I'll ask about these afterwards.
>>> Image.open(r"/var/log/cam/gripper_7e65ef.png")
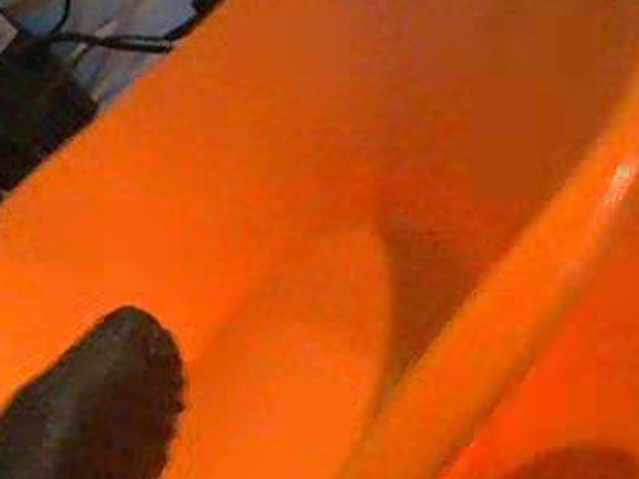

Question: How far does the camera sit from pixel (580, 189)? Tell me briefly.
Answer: 76 mm.

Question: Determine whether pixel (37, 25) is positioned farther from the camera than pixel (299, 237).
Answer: yes

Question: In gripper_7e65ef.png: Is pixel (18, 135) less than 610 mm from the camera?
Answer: yes

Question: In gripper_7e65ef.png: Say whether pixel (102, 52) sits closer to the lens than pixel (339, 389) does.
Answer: no

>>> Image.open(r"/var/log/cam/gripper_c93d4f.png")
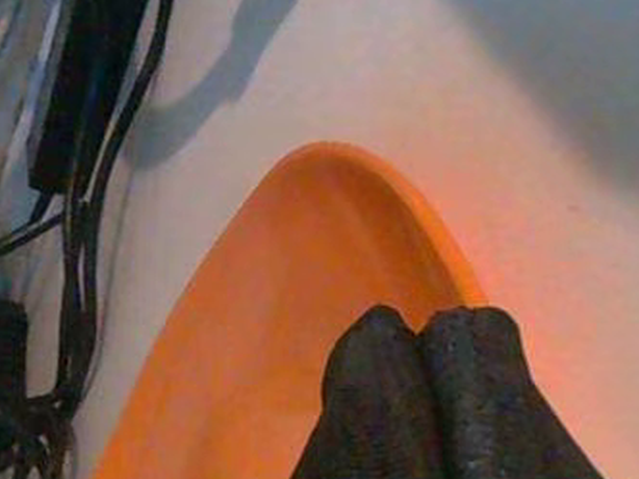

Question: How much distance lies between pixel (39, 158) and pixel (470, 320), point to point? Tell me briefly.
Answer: About 380 mm apart.

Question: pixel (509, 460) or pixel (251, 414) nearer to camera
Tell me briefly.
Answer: I'd say pixel (509, 460).

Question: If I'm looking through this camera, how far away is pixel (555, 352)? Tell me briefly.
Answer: 126 mm from the camera.

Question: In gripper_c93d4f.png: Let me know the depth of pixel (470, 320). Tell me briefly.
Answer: Estimated at 91 mm.

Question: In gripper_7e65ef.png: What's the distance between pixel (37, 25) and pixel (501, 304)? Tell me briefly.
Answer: About 506 mm, straight-line.

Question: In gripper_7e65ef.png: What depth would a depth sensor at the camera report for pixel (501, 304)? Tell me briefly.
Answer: Maybe 68 mm.

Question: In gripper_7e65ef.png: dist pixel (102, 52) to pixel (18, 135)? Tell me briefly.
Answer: Around 86 mm.

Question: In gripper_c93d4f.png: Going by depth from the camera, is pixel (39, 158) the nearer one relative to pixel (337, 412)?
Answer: no

